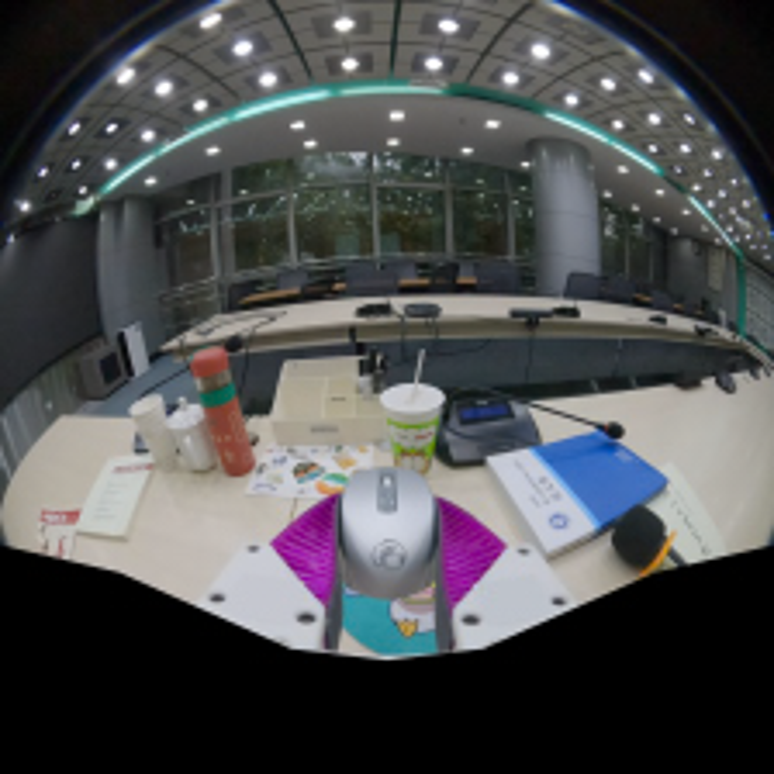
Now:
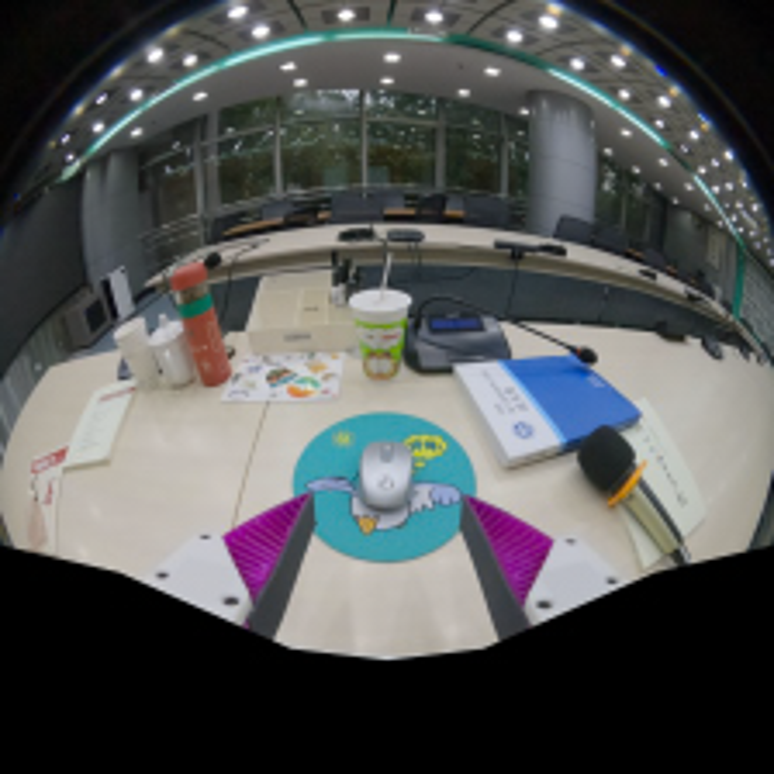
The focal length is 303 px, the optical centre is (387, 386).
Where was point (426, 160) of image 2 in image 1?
[435, 225]
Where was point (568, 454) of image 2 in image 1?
[602, 535]
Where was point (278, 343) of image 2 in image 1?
[304, 435]
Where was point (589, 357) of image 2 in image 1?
[616, 432]
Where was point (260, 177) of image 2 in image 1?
[275, 243]
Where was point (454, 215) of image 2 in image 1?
[466, 283]
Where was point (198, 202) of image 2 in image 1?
[214, 265]
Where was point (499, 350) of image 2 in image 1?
[528, 435]
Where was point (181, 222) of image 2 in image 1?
[198, 285]
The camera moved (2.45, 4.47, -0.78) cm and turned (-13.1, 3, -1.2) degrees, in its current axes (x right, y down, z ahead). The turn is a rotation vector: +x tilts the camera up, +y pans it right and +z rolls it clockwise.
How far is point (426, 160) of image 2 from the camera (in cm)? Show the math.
In image 1: (435, 225)
Lens distortion: too large to triangulate
Depth ≈ 399.0 cm
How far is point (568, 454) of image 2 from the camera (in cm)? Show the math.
In image 1: (602, 535)
Lens distortion: too large to triangulate
Depth ≈ 36.8 cm
